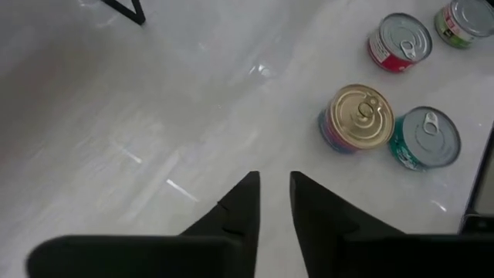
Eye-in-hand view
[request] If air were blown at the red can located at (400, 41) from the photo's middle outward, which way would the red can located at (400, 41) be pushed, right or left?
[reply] Right.
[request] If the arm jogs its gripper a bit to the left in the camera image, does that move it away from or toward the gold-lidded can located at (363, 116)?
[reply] Away from.
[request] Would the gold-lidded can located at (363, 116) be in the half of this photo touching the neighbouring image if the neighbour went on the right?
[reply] Yes.
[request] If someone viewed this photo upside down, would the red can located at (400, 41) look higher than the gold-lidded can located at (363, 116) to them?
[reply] No.
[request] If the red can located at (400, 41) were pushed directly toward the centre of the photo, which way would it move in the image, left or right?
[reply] Left.
